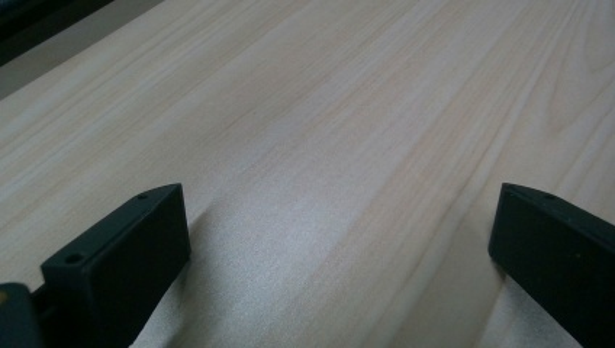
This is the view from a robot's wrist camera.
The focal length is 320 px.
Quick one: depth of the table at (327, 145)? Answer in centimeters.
approximately 9.4 centimeters
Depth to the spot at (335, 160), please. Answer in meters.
approximately 0.092 meters
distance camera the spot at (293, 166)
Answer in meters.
approximately 0.091 meters
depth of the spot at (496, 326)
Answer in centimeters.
approximately 6.9 centimeters
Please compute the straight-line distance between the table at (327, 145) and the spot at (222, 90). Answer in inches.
approximately 1.6 inches
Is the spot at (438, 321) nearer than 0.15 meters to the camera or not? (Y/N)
Y
